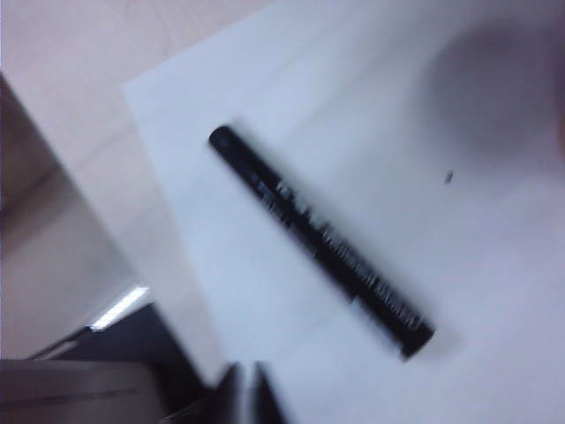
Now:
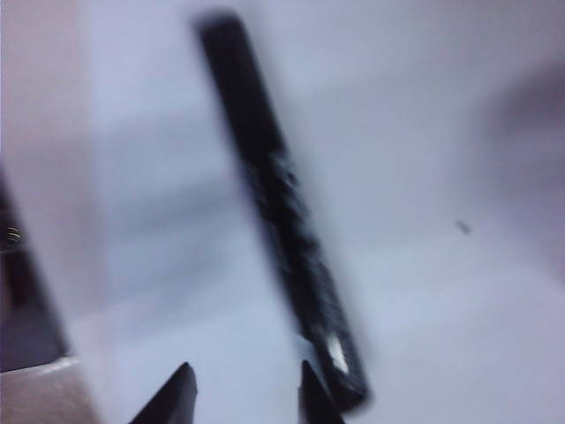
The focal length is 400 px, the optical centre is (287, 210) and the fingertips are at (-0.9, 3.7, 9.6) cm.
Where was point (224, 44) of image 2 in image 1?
[223, 140]
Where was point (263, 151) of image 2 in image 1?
[272, 187]
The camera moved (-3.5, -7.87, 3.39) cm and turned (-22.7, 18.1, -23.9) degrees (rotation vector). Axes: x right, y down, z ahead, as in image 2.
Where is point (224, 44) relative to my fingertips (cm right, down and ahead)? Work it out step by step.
Match in image 1: (223, 140)
Lens distortion: small
With the camera's turn undone = (223, 140) rotated by (22.7, -18.1, 23.9) degrees = (143, -121)
Parallax in y = -121 - 44 = -165 px
Pixels from centre = -121 - 210 = -331 px
Depth = (focal length * move down - pixels from centre * move ahead) / parallax = (400 * (-7.87) - (-331) * 3.39) / (-165) = (-3148 - (-1122.09)) / (-165) = -2025.91 / (-165) = 12.3 cm
Right of the camera = (x - centre x) * depth / focal length = (224 - 287) * 12.3 / 400 = -1.9 cm
Down from the camera = (y - centre y) * depth / focal length = (44 - 210) * 12.3 / 400 = -5.1 cm
Offset = (right, down, depth) - fingertips = (-1.9, -5.1, 12.3) - (-0.9, 3.7, 9.6) = (-1.0, -8.8, 2.7) cm
Between the fingers? no
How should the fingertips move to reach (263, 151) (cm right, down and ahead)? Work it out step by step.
Match in image 1: (272, 187)
Lens distortion: small
With the camera's turn undone = (272, 187) rotated by (22.7, -18.1, 23.9) degrees = (182, -23)
Parallax in y = -23 - 151 = -174 px
Pixels from centre = -23 - 210 = -233 px
Depth = (focal length * move down - pixels from centre * move ahead) / parallax = (400 * (-7.87) - (-233) * 3.39) / (-174) = (-3148 - (-789.87)) / (-174) = -2358.13 / (-174) = 13.6 cm
Right of the camera = (x - centre x) * depth / focal length = (263 - 287) * 13.6 / 400 = -0.8 cm
Down from the camera = (y - centre y) * depth / focal length = (151 - 210) * 13.6 / 400 = -2.0 cm
Offset = (right, down, depth) - fingertips = (-0.8, -2.0, 13.6) - (-0.9, 3.7, 9.6) = (0.1, -5.7, 4.0) cm
Between the fingers? no
